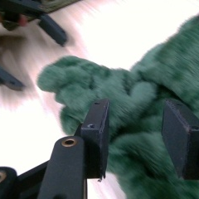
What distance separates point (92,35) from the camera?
9.9 inches

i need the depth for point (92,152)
2.9 inches

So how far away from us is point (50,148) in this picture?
6.9 inches

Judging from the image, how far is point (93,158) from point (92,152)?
0.1 inches

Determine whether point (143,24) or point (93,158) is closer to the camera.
point (93,158)

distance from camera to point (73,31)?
10.5 inches

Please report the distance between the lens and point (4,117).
8.1 inches

